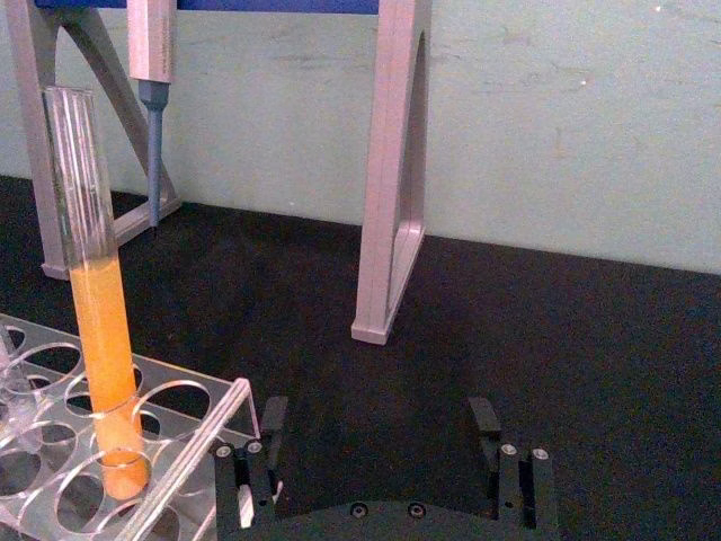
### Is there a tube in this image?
Yep

